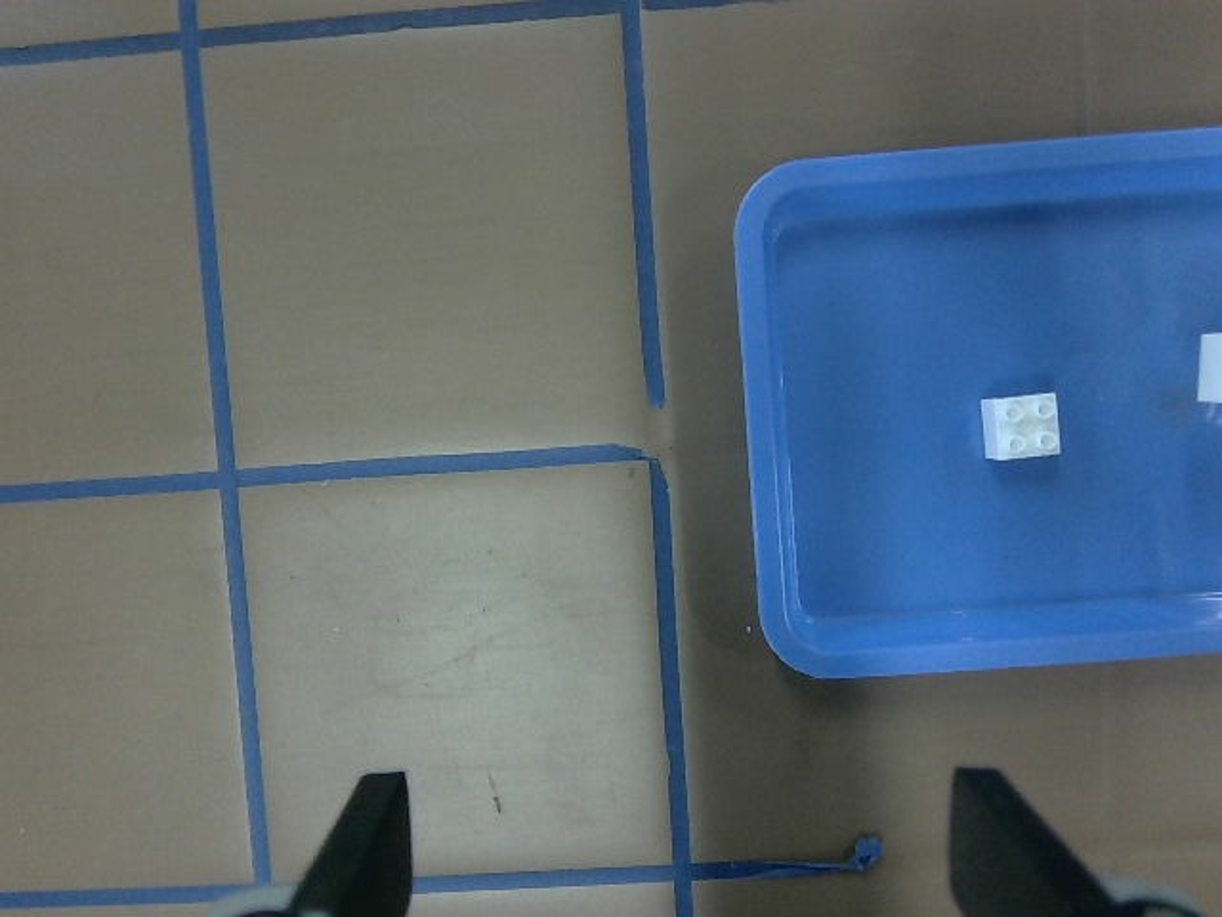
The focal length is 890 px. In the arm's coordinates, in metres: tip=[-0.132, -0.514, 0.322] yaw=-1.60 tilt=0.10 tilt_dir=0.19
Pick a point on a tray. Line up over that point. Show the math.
Tray: pixel (896, 344)
Where the gripper would land: (657, 555)
Error right in the picture ≈ 0.132 m
Error up in the picture ≈ 0.113 m
Picture right, in the arm's axes = (cos(yaw), sin(yaw)) = (cos(-1.60), sin(-1.60)) = (-0.029, -1.000)
Picture up, in the arm's axes = (-sin(yaw), cos(yaw)) = (1.000, -0.029)
Move = error right × picture right + error up × picture up = 0.132 × (-0.029, -1.000) + 0.113 × (1.000, -0.029) = (0.109, -0.135) m
Target = tip + move = (-0.132, -0.514) + (0.109, -0.135) = (-0.023, -0.649) m
Distance to move = √(0.109² + (-0.135)²) = 0.174 m
Lined up to begin with (within 0.02 m)? 0.174 ≥ 0.02, so no
